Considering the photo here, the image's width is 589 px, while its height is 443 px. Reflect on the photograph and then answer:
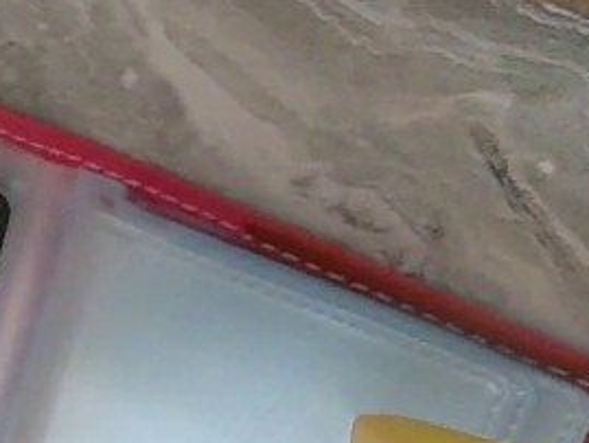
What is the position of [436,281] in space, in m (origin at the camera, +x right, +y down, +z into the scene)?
(0.017, 0.007, 0.113)

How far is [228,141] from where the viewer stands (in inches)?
4.48

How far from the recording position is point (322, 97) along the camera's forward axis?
11.0 centimetres

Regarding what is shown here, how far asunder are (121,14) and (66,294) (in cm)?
4.2

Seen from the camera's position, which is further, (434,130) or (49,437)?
(49,437)

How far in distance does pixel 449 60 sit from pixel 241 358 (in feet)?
0.159

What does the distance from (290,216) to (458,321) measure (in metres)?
0.024

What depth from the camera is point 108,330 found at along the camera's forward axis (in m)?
0.125

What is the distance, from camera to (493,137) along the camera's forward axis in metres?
0.106

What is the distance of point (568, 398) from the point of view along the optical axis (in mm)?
112

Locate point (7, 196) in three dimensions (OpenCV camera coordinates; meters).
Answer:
(-0.041, -0.003, 0.118)

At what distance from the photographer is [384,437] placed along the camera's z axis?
8.9 cm

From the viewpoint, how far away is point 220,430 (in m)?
0.125

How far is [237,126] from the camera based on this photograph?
11.3 centimetres

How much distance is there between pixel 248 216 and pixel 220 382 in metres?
0.025

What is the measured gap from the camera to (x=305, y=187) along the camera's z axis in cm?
11.3

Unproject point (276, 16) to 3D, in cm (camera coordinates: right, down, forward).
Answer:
(-0.2, -2.6, 10.8)

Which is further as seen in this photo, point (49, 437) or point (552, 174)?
point (49, 437)

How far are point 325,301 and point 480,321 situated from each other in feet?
0.062
